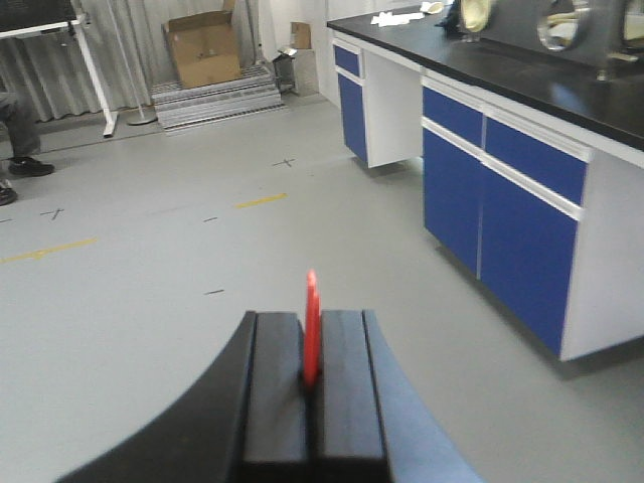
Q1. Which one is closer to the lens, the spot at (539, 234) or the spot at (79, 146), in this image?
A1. spot at (539, 234)

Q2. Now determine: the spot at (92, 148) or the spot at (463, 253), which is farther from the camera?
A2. spot at (92, 148)

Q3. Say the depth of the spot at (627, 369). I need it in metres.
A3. 1.35

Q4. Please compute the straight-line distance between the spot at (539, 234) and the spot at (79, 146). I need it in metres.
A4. 3.40

